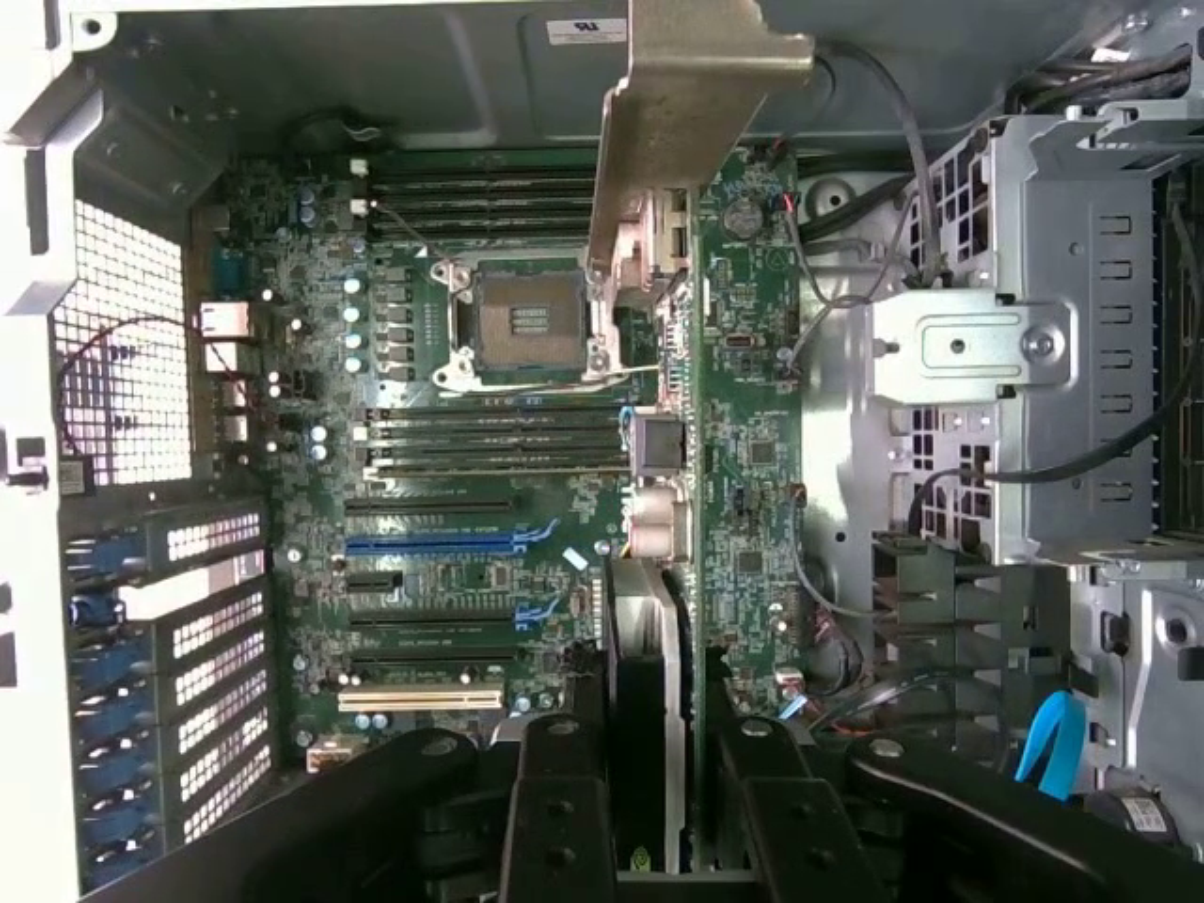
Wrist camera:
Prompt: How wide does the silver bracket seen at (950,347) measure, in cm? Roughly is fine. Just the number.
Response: 5

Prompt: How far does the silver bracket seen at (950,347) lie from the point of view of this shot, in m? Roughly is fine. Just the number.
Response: 0.31

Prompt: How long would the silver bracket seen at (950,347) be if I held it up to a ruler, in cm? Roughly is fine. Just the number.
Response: 9

